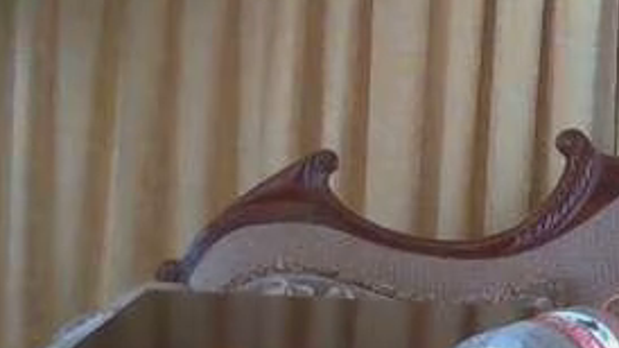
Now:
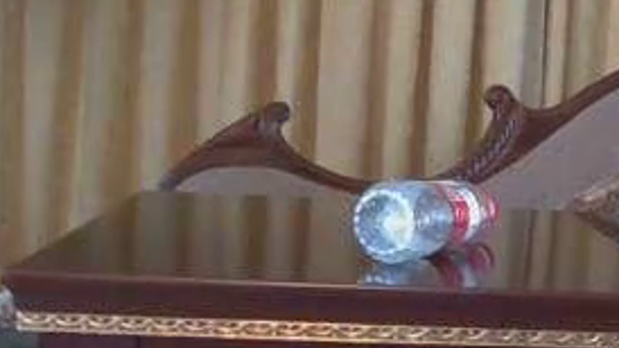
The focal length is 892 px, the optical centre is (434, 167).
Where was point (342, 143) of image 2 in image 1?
[393, 192]
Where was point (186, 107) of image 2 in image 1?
[225, 154]
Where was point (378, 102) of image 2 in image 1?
[434, 146]
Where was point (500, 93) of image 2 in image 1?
[574, 139]
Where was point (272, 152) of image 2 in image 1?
[317, 206]
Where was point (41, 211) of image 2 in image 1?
[74, 265]
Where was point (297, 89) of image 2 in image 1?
[345, 133]
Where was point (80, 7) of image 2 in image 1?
[113, 46]
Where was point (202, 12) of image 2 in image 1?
[243, 50]
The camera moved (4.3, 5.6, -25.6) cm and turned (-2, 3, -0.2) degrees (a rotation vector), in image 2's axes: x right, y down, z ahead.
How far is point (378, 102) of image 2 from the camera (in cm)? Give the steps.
Same point in image 1: (434, 146)
Lens distortion: small
Corrected for the turn = (434, 146) rotated by (2, -3, 0.2) degrees = (387, 115)
Shift in y = 115 − 102 = 13 px
Pixels from centre = 115 − 167 = -52 px
Depth = (focal length × move down − pixels from centre × move ahead) ÷ shift = (892 × 5.6 − (-52) × (-25.6)) ÷ 13 = (4995.2 − 1331.2) ÷ 13 = 3664 ÷ 13 = 281.8 cm
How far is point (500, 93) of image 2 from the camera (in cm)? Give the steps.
Same point in image 1: (574, 139)
Lens distortion: small
Corrected for the turn = (574, 139) rotated by (2, -3, 0.2) degrees = (527, 108)
Shift in x = 527 − 500 = 27 px
Pixels from centre = 527 − 434 = 93 px
Depth = (focal length × move right − pixels from centre × move ahead) ÷ shift = (892 × 4.3 − 93 × (-25.6)) ÷ 27 = (3835.6 − (-2380.8)) ÷ 27 = 6216.4 ÷ 27 = 230.2 cm
